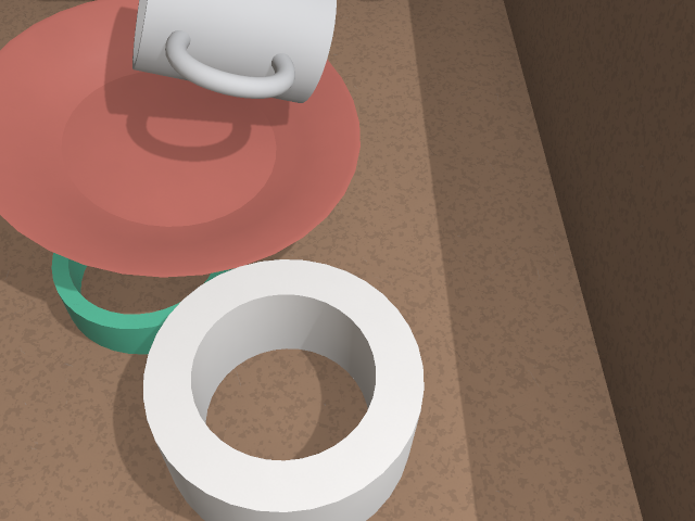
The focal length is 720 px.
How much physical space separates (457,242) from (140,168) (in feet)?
0.578

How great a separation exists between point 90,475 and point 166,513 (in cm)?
4.0

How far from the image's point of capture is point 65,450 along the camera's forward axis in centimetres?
31.8

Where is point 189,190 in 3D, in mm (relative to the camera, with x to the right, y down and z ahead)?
(-83, -37, 372)

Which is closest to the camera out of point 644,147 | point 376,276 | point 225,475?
point 225,475

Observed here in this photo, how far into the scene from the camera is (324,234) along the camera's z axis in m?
0.398

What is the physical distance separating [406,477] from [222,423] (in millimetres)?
87

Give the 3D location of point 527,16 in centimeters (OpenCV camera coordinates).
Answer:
(11.7, -15.9, 47.7)

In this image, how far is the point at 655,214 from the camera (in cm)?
30.0

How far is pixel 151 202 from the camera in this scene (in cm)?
36.4

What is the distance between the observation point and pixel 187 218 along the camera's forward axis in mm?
362

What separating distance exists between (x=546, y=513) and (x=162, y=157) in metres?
0.256

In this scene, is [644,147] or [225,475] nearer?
[225,475]

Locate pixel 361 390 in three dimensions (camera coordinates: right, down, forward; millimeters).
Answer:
(6, 62, 342)

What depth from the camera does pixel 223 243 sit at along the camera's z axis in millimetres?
346

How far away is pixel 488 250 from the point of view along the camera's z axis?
0.395m

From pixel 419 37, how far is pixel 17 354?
33.6cm

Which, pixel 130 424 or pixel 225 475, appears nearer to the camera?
pixel 225 475

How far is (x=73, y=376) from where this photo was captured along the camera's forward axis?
0.340m

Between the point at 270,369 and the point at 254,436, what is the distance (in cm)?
3.5

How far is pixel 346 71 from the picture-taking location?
1.586 feet

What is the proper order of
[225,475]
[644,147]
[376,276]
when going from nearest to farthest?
[225,475] → [644,147] → [376,276]

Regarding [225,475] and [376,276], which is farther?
[376,276]
